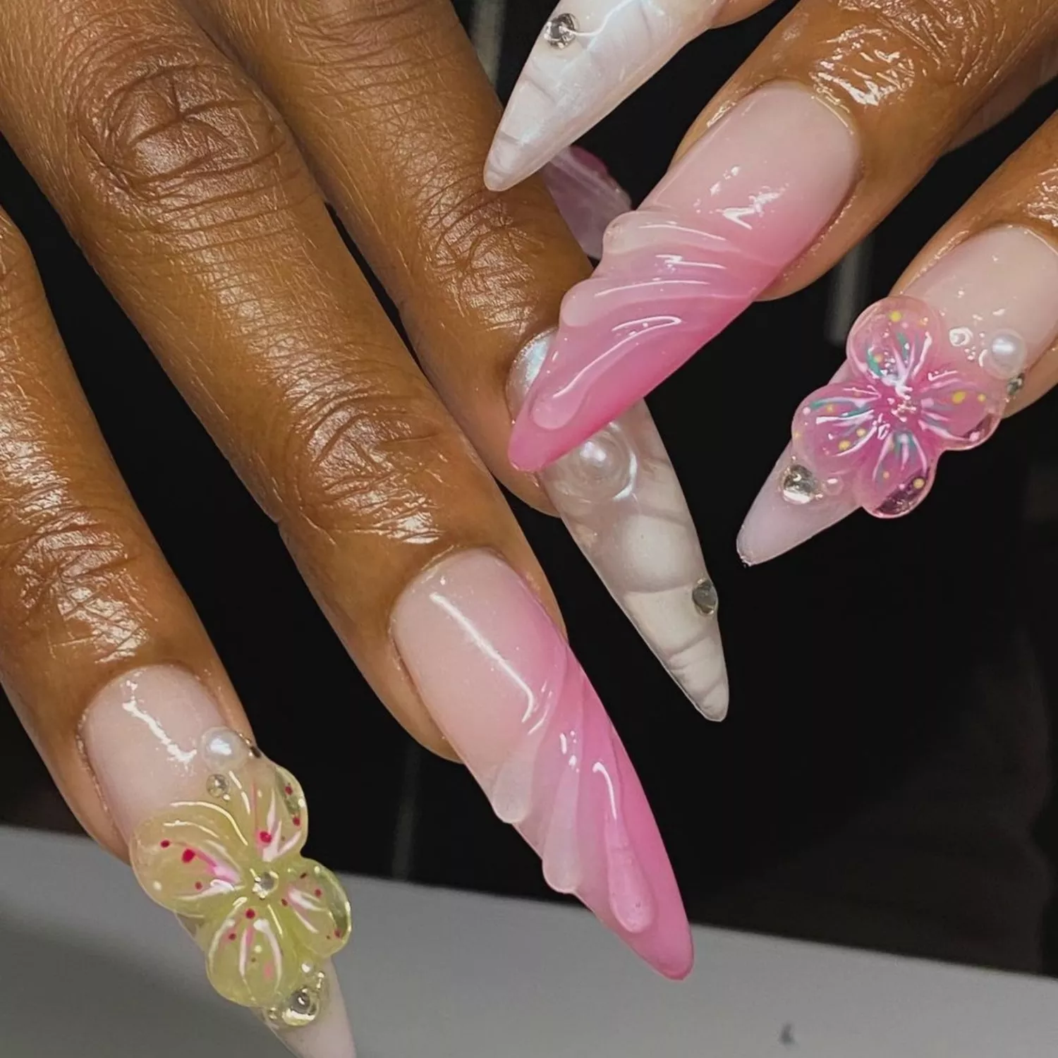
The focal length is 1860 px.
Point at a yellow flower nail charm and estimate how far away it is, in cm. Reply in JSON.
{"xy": [247, 882], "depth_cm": 13.0}
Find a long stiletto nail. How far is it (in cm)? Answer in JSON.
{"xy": [542, 745], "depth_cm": 13.3}
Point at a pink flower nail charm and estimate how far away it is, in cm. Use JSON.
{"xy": [893, 412], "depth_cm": 13.3}
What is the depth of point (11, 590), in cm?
13.9
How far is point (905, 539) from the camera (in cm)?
17.8
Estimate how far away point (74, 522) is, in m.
0.140
